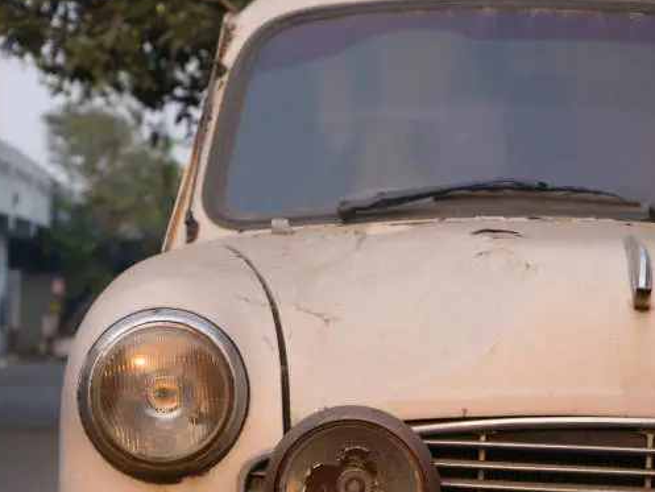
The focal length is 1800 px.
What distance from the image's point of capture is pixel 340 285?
322 centimetres

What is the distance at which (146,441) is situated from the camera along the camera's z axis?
295cm

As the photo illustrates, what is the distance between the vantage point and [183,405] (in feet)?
9.64

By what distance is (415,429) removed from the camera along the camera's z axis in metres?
2.92

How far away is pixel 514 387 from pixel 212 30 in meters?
10.8

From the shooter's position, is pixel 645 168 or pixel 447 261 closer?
pixel 447 261

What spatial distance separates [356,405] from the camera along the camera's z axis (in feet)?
9.61

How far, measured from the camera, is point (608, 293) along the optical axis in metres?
3.06

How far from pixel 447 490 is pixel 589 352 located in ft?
1.08

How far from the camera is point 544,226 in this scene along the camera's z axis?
11.7 feet

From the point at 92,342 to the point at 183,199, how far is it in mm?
1328

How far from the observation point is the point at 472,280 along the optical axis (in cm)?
317

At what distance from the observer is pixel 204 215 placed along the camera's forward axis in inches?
160

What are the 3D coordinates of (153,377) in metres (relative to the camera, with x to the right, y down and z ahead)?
(-0.28, 0.22, 2.93)

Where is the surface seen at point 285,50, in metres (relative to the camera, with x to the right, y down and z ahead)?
(-0.11, -0.49, 4.48)

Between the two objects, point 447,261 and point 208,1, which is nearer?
point 447,261

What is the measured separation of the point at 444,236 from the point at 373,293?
13.4 inches

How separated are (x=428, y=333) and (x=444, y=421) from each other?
0.62 ft

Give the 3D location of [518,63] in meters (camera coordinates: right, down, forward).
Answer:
(0.45, -0.43, 4.28)

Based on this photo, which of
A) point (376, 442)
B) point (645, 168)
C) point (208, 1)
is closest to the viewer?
point (376, 442)

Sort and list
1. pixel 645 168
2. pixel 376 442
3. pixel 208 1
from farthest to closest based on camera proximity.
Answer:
pixel 208 1 > pixel 645 168 > pixel 376 442

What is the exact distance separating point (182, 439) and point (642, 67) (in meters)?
1.84

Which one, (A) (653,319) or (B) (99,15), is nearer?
(A) (653,319)
